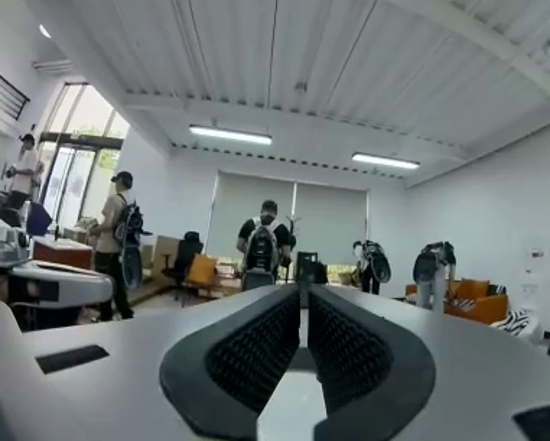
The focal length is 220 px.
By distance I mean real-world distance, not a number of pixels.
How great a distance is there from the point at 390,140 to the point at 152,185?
4.715m

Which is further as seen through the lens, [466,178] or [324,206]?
[324,206]

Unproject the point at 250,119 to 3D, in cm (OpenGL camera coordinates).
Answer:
(-34.7, 130.1, -265.2)

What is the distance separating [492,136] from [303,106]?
2.886 m

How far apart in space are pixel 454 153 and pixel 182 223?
17.137 feet

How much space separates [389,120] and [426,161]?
171.7 cm

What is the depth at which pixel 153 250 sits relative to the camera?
4343 mm

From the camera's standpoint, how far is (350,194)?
15.487 ft

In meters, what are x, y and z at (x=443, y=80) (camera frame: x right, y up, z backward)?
(1.669, 1.342, -1.485)

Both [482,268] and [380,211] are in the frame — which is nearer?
[482,268]

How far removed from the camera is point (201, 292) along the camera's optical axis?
4.037 metres

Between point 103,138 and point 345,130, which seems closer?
point 345,130

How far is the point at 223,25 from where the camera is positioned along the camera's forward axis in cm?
140.0

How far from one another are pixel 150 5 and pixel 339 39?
1675 millimetres

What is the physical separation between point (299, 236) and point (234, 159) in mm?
2155

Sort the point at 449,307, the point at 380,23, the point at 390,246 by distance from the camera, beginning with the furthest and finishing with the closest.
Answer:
the point at 390,246, the point at 449,307, the point at 380,23

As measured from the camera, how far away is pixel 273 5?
115.5 centimetres

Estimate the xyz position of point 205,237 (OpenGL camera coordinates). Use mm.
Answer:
(-1436, -379, -4568)

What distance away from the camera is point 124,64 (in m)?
1.959

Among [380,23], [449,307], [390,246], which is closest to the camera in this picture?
[380,23]

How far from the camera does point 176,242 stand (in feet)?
14.036

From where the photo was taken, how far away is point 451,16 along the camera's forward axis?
0.768 m

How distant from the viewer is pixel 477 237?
2.642m
